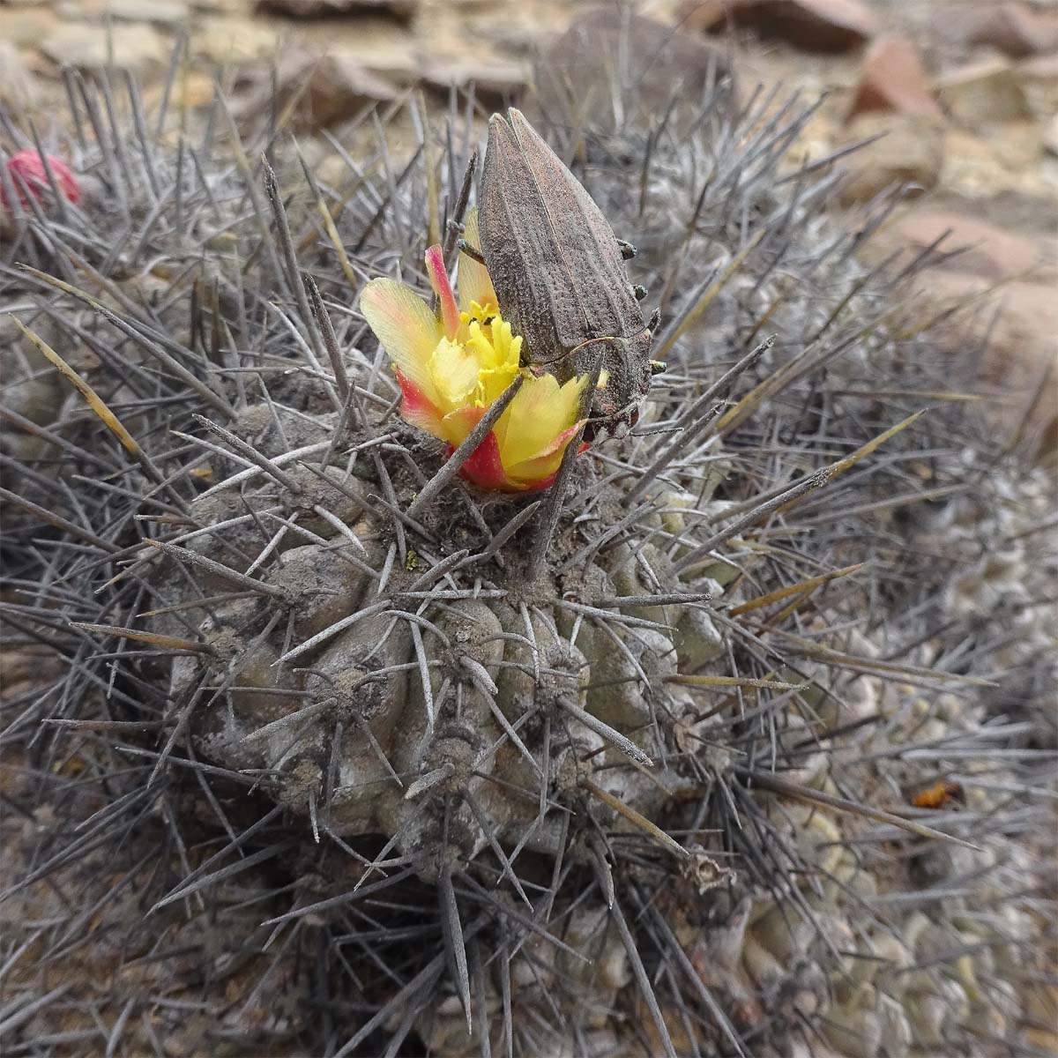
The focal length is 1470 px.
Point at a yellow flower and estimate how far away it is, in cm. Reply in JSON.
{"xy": [472, 374], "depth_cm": 11.3}
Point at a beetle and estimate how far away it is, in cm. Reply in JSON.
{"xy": [562, 271], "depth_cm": 11.3}
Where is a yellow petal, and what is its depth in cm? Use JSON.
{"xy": [403, 329], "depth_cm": 11.5}
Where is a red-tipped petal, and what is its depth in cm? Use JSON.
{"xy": [443, 291], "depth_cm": 11.6}
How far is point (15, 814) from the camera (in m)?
0.15
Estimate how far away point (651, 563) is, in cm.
12.9
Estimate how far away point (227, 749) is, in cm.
12.4
